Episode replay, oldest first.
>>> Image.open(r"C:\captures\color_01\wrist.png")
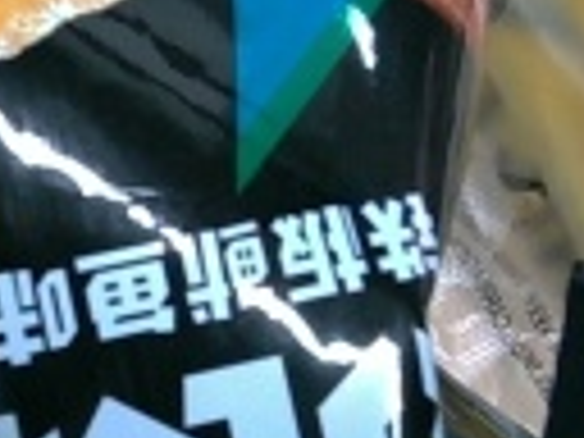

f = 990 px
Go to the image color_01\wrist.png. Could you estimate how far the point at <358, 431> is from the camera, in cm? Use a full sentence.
The point at <358, 431> has a depth from the camera of 7.2 cm.
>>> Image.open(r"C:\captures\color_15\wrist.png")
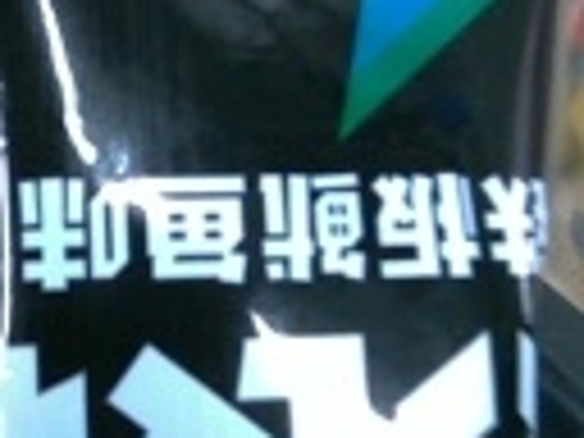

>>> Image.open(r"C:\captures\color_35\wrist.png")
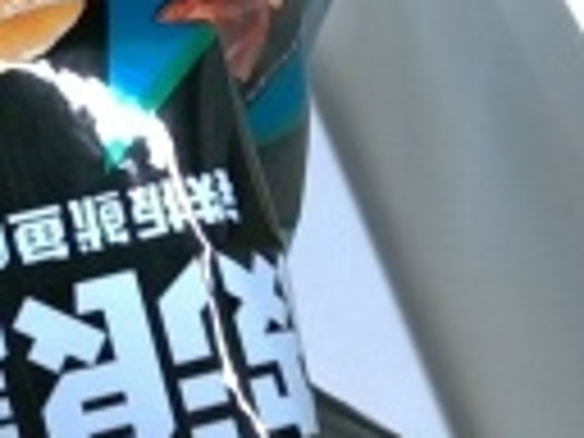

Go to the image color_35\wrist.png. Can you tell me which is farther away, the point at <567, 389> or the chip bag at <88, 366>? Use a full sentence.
Of the two, the point at <567, 389> and the chip bag at <88, 366>, the farther is the point at <567, 389>.
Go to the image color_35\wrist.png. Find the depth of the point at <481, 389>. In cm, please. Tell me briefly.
The point at <481, 389> sits 22.7 cm from the camera.
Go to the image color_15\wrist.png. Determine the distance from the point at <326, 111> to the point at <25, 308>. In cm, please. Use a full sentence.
The 3D distance between the point at <326, 111> and the point at <25, 308> comes to 2.5 cm.
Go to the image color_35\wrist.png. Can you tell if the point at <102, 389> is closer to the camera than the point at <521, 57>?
Yes
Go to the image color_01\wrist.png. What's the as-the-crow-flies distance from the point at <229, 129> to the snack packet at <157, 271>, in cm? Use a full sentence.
distance from the point at <229, 129> to the snack packet at <157, 271> is roughly 1.2 cm
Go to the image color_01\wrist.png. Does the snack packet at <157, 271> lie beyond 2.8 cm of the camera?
Yes
